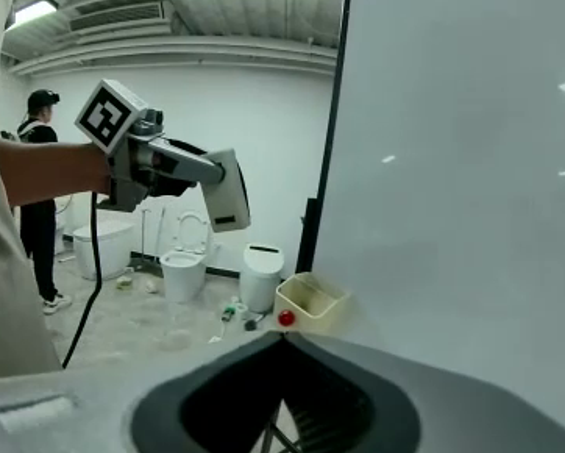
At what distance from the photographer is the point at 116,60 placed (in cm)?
229.4

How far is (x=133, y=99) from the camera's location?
241 millimetres

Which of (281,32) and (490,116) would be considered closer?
(490,116)

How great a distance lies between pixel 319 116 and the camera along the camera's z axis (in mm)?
2509

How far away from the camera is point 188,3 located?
171.7 cm

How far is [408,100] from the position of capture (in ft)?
1.18

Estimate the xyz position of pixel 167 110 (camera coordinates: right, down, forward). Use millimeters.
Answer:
(-1377, -1377, 2461)

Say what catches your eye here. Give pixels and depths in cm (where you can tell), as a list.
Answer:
- whiteboard [564, 208]
- eraser [230, 188]: 30.6 cm

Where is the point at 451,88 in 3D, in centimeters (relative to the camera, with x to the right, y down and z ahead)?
(27.8, -22.4, 29.9)

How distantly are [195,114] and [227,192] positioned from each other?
2672mm

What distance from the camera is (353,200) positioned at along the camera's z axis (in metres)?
0.46

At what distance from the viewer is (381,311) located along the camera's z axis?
406 millimetres

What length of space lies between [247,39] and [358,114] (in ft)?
7.48

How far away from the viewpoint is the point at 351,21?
42.7 centimetres

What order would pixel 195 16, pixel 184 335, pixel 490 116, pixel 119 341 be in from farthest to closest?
pixel 195 16, pixel 184 335, pixel 119 341, pixel 490 116

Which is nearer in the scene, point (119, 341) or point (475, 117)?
point (475, 117)

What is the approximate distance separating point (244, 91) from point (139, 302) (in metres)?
2.44

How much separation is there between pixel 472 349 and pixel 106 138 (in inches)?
22.78
